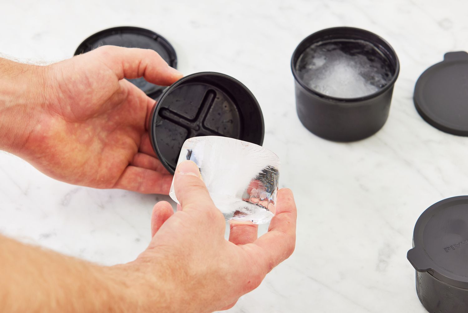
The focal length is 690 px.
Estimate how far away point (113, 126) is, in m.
0.551
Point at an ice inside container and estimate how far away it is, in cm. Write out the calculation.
Pixel: (344, 68)
Opposite edges: (295, 64), (392, 71)
Span in the image = √((392 - 295)² + (71 - 64)²) = 97 px
Physical span ≈ 7.5 cm
Depth = focal length · physical span / span in the image = 690 · 7.5 / 97 = 53.4 cm
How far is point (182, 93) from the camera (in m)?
0.533
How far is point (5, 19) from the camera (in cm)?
65.7
